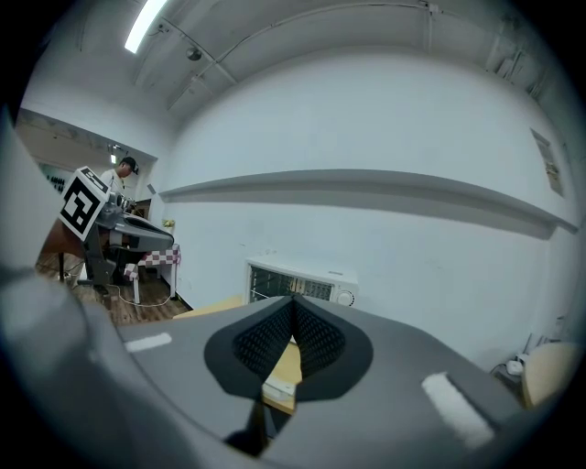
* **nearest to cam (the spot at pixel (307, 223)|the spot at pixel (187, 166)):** spot at pixel (307, 223)
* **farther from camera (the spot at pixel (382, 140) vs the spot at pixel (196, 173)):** spot at pixel (196, 173)
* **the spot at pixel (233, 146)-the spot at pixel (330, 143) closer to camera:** spot at pixel (330, 143)
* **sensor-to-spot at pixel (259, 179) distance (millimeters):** 959
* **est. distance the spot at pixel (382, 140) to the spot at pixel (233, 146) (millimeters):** 1097
